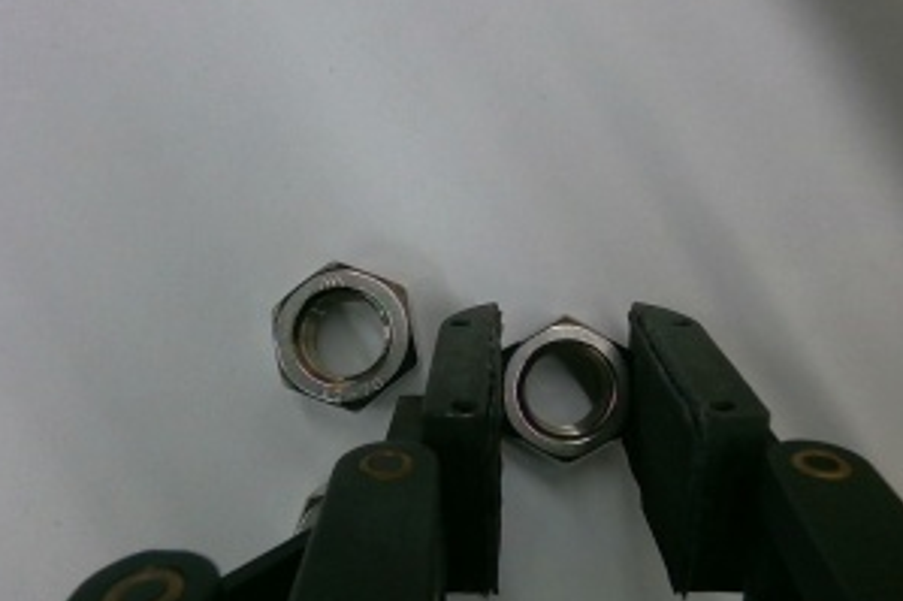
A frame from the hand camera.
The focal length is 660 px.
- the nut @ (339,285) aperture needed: 2.3 cm
